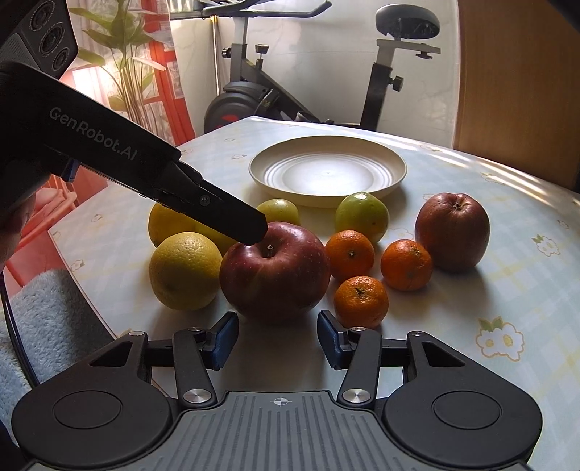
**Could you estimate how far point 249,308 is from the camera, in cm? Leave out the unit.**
12.3

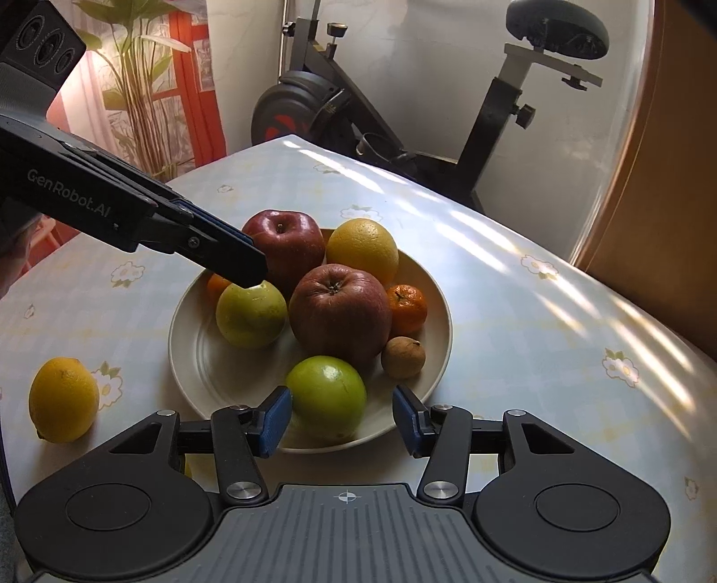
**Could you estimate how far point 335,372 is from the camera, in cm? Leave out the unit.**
14.9

